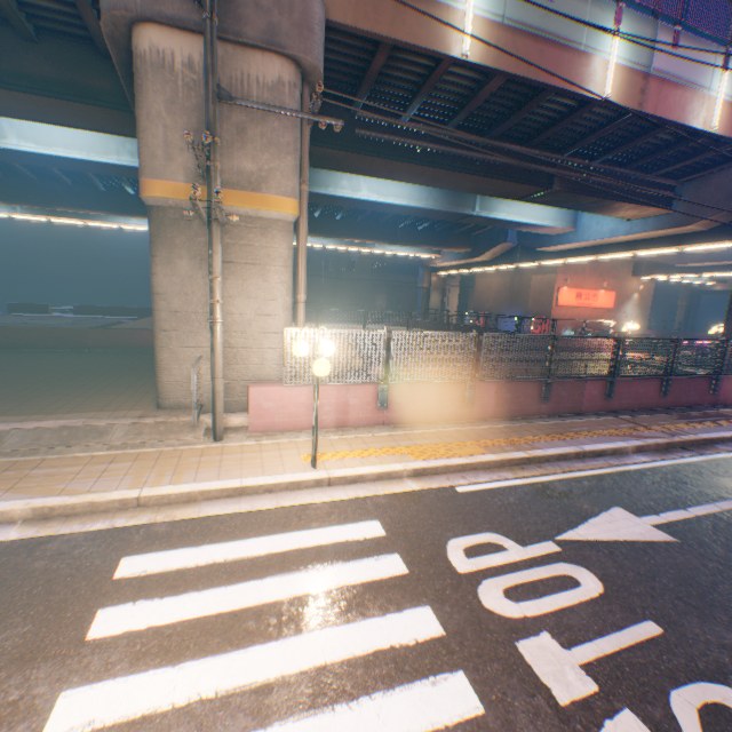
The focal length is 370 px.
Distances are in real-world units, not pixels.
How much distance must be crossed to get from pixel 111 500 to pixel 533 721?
5.41 metres

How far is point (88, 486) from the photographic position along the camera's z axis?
536 cm

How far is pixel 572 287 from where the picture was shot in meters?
33.0

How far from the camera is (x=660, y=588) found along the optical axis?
4238 millimetres

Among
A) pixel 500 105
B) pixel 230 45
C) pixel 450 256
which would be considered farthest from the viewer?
pixel 450 256

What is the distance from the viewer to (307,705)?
2.83 meters

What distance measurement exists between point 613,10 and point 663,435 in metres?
12.4

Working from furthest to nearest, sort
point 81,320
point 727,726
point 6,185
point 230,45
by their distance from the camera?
point 81,320, point 6,185, point 230,45, point 727,726

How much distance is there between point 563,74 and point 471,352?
9094 mm

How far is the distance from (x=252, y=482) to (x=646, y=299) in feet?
142

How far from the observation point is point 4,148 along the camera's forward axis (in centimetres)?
1387

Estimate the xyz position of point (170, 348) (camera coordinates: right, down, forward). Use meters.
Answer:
(-4.40, -0.40, 8.25)

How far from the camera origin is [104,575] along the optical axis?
4.00 m

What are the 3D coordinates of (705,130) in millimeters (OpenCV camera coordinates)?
(11893, -8243, 12836)

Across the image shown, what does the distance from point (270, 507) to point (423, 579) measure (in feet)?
8.03

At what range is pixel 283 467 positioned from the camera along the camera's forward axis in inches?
248

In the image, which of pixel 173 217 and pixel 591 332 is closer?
pixel 173 217

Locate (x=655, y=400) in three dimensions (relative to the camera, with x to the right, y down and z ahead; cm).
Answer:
(899, 108, 1135)

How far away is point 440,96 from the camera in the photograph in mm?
11750

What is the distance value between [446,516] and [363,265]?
49071 mm

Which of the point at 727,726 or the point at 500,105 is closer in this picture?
the point at 727,726

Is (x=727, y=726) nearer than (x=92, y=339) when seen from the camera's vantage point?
Yes

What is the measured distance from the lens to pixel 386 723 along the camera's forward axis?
274 centimetres
